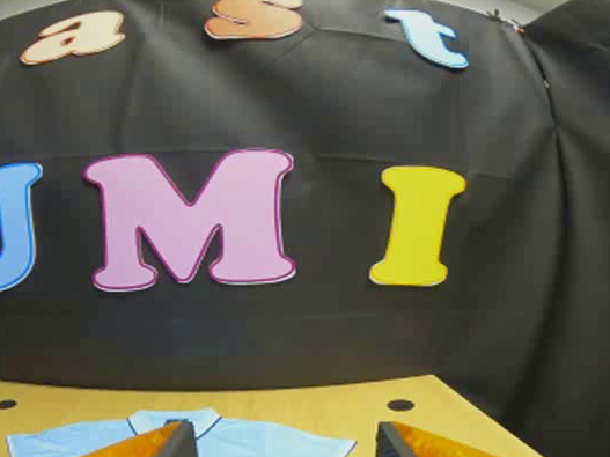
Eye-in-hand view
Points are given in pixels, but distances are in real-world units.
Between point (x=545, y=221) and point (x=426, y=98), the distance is 0.41 meters.
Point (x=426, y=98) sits 0.63 meters from the camera.
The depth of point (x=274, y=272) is 0.63 meters.
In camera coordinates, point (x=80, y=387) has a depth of 0.59 meters.
